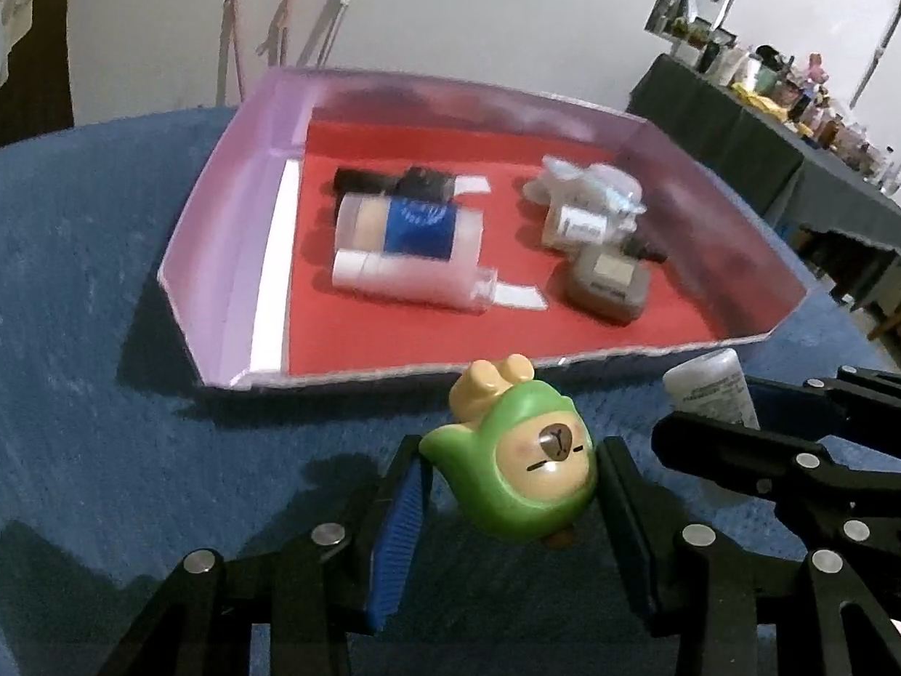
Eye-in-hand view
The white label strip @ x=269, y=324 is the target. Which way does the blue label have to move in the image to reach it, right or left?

Left.

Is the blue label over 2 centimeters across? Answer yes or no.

Yes.

